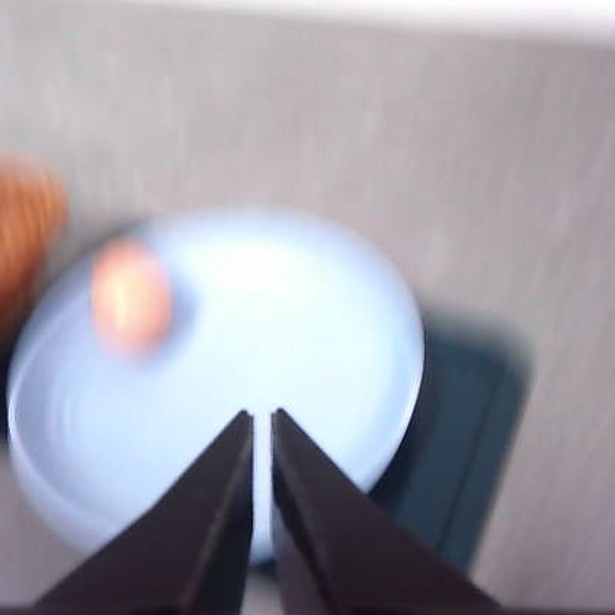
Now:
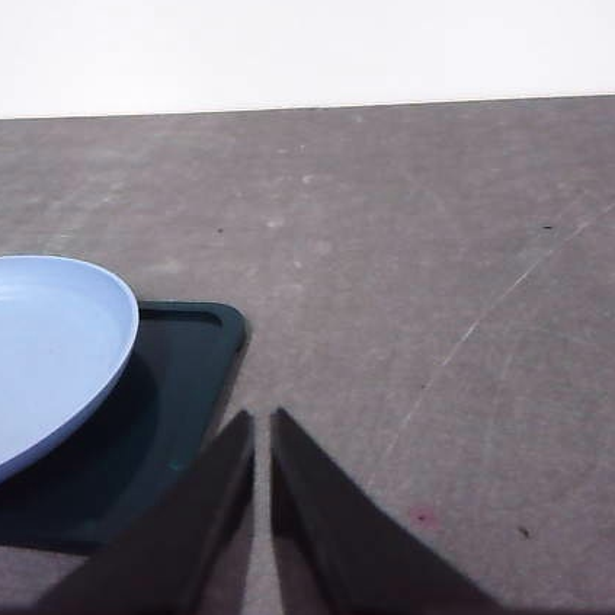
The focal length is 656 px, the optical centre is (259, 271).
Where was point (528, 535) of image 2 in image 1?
out of view
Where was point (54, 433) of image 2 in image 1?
hidden
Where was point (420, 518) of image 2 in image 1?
out of view
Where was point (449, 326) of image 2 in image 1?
out of view
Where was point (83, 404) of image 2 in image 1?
[365, 479]
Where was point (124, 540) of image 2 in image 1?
on the gripper
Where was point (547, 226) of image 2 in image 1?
out of view
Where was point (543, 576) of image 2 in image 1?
out of view
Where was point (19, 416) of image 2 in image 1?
hidden
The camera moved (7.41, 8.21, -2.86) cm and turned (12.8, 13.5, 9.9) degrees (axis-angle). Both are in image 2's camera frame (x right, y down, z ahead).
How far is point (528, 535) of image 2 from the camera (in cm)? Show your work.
Same point in image 1: out of view, so can't triangulate
Depth ≈ 24.5 cm
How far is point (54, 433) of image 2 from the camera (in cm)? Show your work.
Same point in image 1: hidden, so can't triangulate
Depth ≈ 26.4 cm
